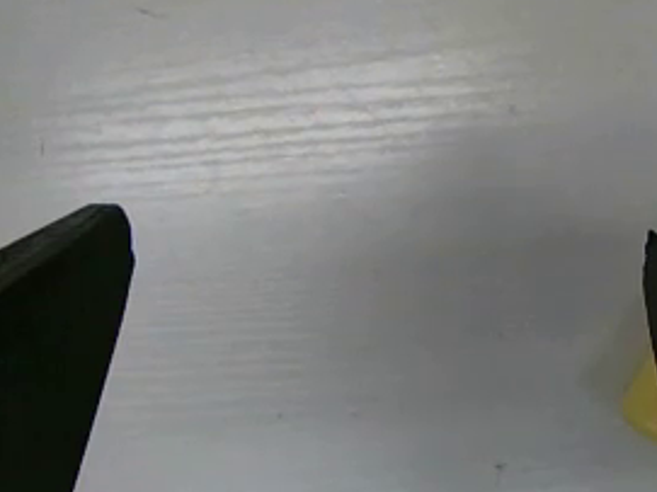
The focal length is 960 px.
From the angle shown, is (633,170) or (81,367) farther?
(633,170)

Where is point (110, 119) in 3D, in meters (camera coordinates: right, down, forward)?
(-0.070, -0.041, 0.311)

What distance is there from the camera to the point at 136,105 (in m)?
0.309

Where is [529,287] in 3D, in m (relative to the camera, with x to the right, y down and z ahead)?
(0.064, 0.013, 0.300)

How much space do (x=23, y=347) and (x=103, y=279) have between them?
0.028 metres

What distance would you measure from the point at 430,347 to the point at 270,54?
10.6 cm

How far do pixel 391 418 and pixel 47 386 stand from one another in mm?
194

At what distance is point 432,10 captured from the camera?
29.5 centimetres

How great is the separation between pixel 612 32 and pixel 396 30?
0.068 m

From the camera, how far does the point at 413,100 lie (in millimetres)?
298

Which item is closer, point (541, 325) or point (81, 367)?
point (81, 367)

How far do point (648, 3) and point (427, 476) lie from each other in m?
0.165

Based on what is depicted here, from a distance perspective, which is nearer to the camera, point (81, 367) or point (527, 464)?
point (81, 367)

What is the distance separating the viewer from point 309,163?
0.305 metres

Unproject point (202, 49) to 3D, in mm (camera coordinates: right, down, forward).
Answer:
(-40, -63, 305)

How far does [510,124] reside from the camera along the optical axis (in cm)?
29.5

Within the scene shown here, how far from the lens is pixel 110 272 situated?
5.87 inches

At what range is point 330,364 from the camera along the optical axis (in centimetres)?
31.0

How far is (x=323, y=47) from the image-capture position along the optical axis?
0.985 ft

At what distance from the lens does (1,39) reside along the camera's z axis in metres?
0.313

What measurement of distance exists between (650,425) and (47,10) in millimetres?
232
